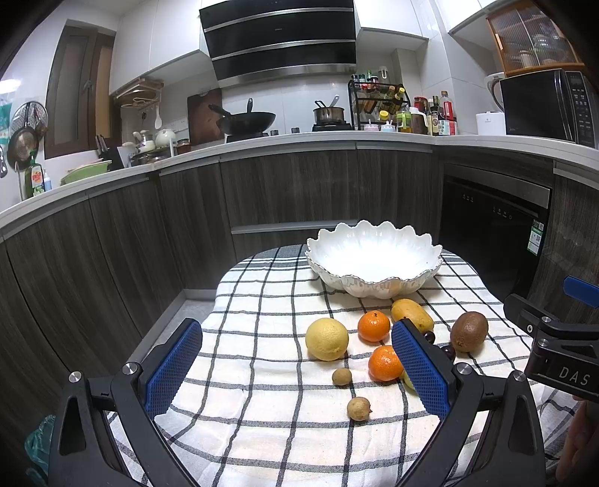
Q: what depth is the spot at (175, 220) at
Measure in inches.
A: 40.4 inches.
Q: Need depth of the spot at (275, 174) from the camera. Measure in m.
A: Depth: 0.915 meters.
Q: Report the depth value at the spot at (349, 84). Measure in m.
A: 1.085 meters from the camera.
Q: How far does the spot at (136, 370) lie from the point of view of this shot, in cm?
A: Roughly 6.0 centimeters.
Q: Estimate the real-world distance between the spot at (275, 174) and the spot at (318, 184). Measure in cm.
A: 18.0 centimeters
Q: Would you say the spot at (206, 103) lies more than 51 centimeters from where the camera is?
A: Yep.
